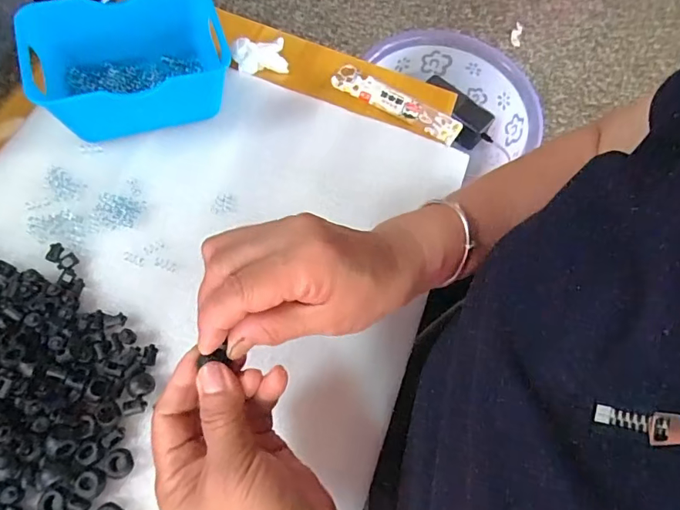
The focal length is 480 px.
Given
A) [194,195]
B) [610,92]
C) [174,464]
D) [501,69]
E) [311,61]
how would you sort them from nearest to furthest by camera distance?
[174,464]
[194,195]
[311,61]
[501,69]
[610,92]

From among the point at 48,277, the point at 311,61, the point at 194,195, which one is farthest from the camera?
the point at 311,61

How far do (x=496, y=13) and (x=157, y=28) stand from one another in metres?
1.066

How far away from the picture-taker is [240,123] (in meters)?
0.432

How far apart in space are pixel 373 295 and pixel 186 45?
311 millimetres

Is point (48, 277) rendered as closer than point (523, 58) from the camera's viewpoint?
Yes

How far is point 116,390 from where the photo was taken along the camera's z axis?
327 millimetres

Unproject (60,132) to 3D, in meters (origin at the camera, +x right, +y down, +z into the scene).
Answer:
(-0.236, -0.103, 0.408)

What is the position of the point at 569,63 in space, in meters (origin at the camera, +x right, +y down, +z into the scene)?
(0.569, -0.475, 1.199)

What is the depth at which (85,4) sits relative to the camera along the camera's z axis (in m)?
0.393

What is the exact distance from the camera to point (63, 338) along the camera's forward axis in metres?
0.333

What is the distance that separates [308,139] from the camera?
436 mm

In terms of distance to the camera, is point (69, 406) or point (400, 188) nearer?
point (69, 406)

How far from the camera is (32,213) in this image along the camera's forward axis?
37.8 cm

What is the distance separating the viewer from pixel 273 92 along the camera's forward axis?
455 mm

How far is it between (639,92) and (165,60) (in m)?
1.182

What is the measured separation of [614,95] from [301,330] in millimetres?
1216

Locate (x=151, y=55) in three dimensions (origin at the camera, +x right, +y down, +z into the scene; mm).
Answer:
(-170, -180, 437)

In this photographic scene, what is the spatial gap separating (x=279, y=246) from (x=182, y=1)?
277mm

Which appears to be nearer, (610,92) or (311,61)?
(311,61)

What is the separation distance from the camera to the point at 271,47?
0.469 m

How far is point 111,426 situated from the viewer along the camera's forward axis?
318 mm

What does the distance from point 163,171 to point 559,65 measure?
3.677 feet
